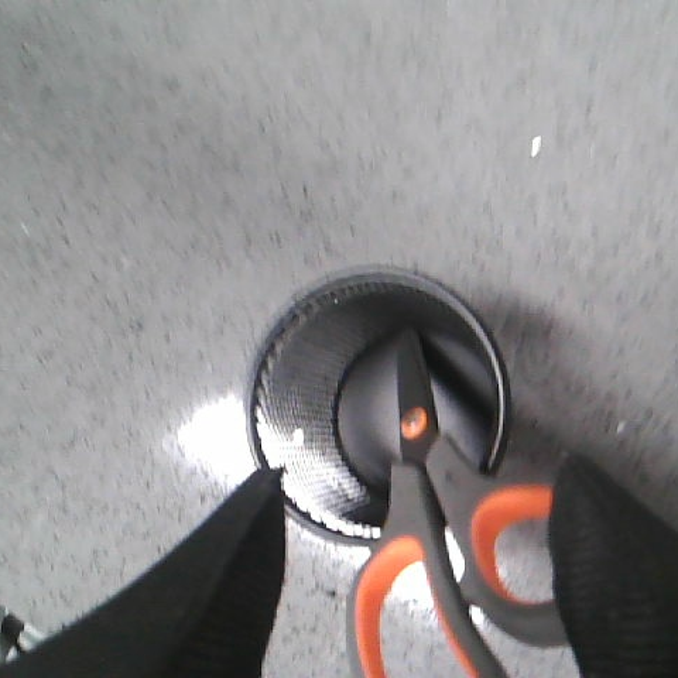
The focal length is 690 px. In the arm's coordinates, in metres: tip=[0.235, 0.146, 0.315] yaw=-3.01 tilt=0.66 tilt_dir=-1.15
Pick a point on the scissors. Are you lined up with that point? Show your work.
Scissors: pixel (438, 493)
Going straight down, the gripper lands at: (473, 510)
Offset right in the image ≈ -0.011 m
Offset up in the image ≈ 0.004 m
Image right, in the arm's axes = (cos(yaw), sin(yaw)) = (cos(-3.01), sin(-3.01)) = (-0.991, -0.131)
Image up, in the arm's axes = (-sin(yaw), cos(yaw)) = (0.131, -0.991)
Move = offset right · image right + offset up · image up = -0.011 · (-0.991, -0.131) + 0.004 · (0.131, -0.991) = (0.011, -0.003) m
Goal = tip + move = (0.235, 0.146) + (0.011, -0.003) = (0.246, 0.143) m
Length of the move = √(0.011² + (-0.003)²) = 0.011 m
Lined up (within 0.02 m)? 0.011 < 0.02, so yes
